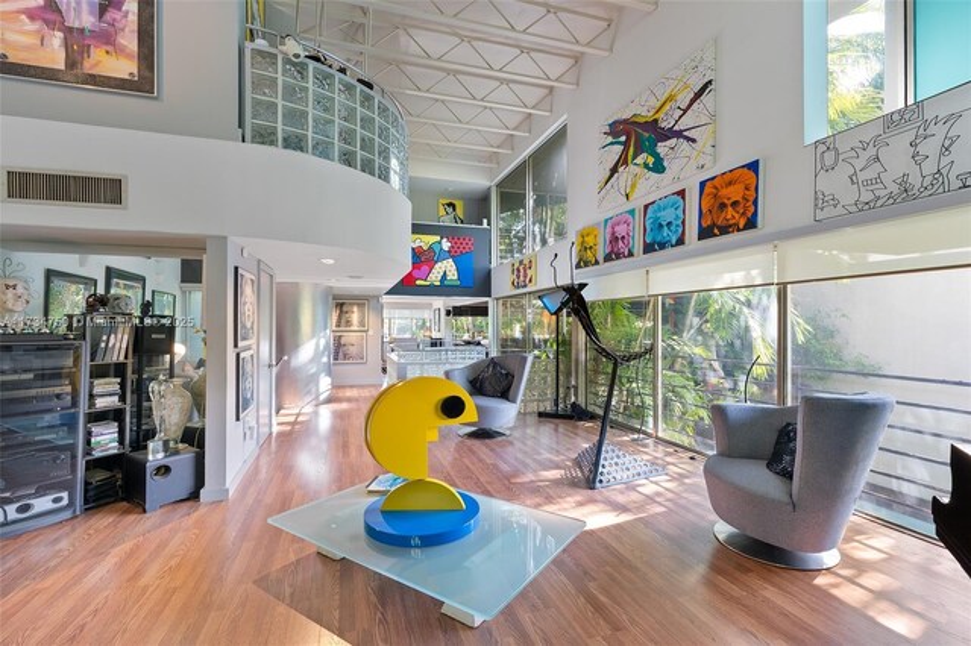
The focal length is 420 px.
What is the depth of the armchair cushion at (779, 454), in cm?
273.0
